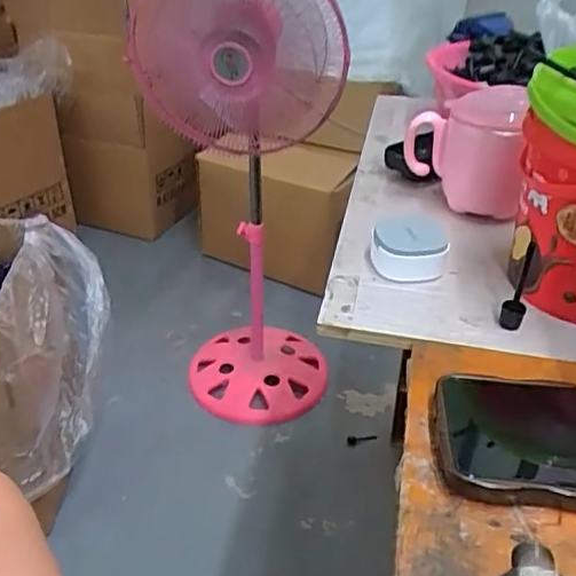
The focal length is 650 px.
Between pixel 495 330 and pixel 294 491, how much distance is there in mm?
870

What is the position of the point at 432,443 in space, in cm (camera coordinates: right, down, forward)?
(7.7, 8.4, 35.3)

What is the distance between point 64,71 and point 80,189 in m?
0.34

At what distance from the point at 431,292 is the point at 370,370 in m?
1.03

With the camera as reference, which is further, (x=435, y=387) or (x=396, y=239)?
(x=396, y=239)

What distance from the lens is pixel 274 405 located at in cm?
133.7

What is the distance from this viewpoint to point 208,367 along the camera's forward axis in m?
1.44

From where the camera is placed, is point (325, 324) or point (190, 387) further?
point (190, 387)

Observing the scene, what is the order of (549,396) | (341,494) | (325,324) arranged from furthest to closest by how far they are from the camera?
(341,494) > (549,396) > (325,324)

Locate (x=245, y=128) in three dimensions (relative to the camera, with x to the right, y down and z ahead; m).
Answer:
(-0.072, -0.270, 1.092)

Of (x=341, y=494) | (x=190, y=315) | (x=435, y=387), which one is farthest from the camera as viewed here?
(x=190, y=315)

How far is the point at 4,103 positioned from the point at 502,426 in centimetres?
167.8

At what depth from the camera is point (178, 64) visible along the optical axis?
1.09 m

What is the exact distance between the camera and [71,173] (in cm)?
187.2

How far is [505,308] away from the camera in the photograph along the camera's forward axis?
438 mm

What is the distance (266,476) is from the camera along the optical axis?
1249 mm

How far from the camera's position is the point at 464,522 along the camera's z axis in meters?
0.31

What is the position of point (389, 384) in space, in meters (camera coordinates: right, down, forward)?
(0.232, 0.220, 1.493)

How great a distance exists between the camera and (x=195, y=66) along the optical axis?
1.05 meters

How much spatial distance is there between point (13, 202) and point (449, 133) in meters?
1.53

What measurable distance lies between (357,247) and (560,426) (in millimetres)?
206

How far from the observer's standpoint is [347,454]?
1.27 m

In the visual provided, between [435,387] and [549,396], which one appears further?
[549,396]
